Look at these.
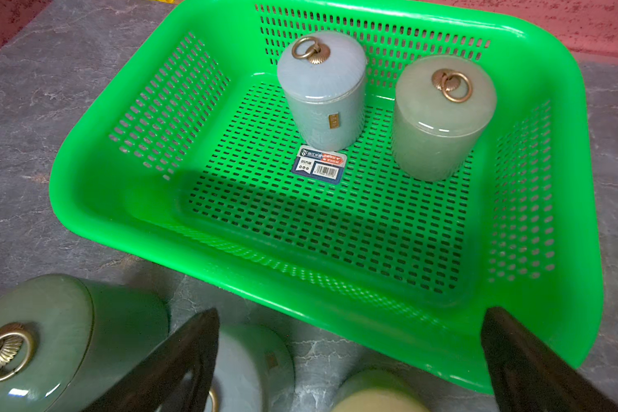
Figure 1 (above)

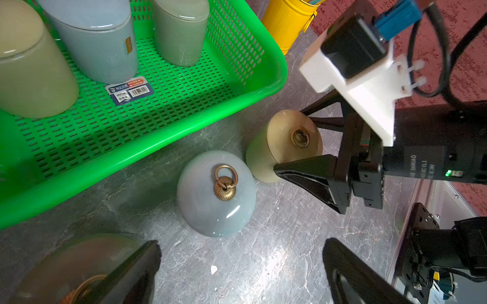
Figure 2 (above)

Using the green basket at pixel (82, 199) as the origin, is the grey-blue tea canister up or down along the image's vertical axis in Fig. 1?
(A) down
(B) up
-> B
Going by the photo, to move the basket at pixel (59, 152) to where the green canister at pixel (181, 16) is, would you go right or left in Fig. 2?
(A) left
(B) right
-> B
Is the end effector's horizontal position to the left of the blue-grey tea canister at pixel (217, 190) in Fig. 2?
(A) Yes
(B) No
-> B
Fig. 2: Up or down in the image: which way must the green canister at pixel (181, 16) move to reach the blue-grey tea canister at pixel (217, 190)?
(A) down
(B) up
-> A
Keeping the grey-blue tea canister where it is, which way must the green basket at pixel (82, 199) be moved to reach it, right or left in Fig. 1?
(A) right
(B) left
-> A
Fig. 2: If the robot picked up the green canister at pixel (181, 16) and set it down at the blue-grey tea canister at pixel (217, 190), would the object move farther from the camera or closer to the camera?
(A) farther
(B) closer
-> B
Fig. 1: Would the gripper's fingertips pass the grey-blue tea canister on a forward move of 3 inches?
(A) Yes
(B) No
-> B
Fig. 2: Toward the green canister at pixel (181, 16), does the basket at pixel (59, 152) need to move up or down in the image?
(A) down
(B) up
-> B
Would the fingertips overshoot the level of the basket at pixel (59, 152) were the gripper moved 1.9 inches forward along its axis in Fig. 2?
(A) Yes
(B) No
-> B
